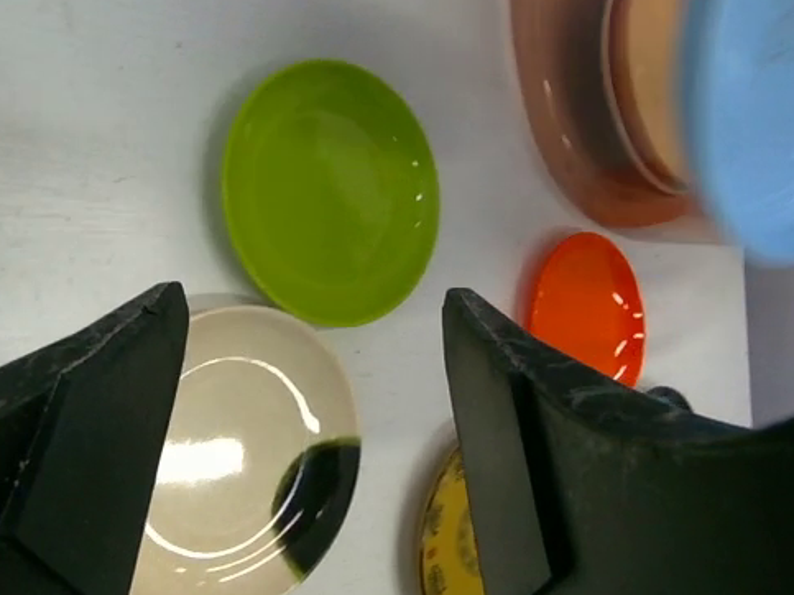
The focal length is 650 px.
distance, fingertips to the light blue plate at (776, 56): 22.0 cm
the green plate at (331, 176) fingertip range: 23.0 cm
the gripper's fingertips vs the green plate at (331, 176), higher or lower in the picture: lower
